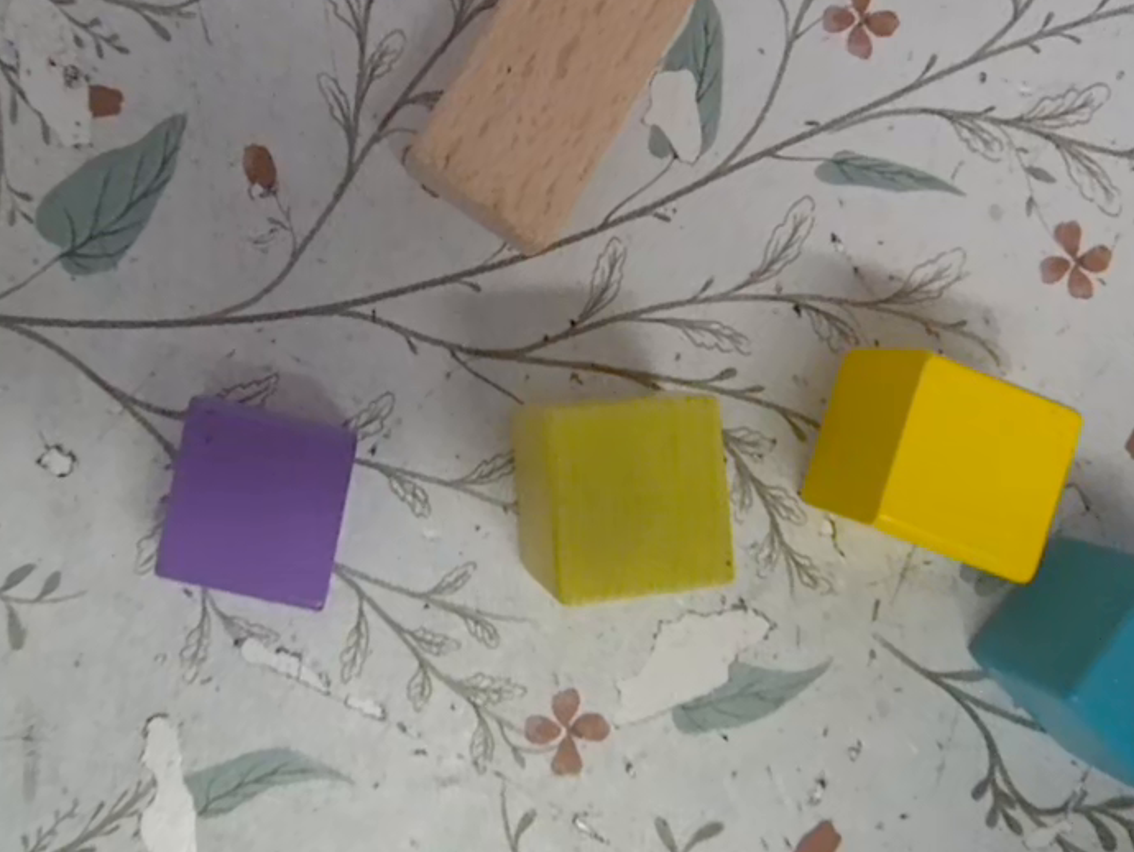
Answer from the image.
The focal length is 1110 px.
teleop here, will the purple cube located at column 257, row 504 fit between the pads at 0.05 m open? Yes
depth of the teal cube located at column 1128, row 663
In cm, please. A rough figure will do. Roughly 19 cm from the viewpoint.
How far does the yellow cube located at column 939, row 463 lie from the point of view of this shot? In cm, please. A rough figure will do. Approximately 19 cm.
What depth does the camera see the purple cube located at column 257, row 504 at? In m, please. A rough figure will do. Maybe 0.19 m.
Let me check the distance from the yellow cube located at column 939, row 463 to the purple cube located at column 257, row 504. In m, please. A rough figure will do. About 0.12 m.
